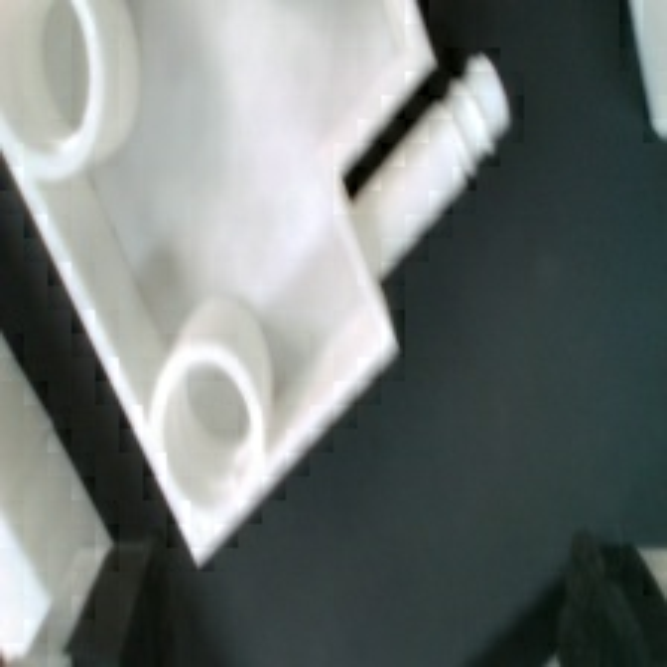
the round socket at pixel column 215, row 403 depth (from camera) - 164 mm.
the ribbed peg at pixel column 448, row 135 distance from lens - 136 mm.
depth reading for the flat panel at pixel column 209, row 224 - 154 mm.
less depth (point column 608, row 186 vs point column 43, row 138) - Point column 43, row 138.
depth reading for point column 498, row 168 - 156 mm.
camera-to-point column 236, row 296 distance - 158 mm.
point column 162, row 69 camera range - 146 mm.
